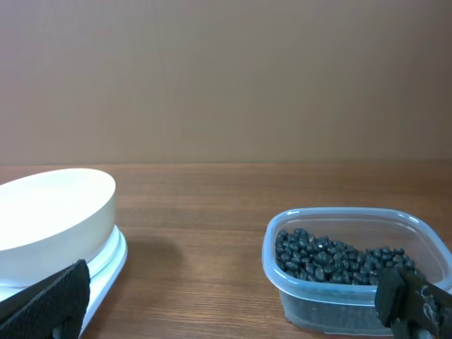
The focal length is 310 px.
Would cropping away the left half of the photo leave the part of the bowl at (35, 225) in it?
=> no
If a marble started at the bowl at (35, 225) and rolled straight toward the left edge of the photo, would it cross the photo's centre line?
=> no
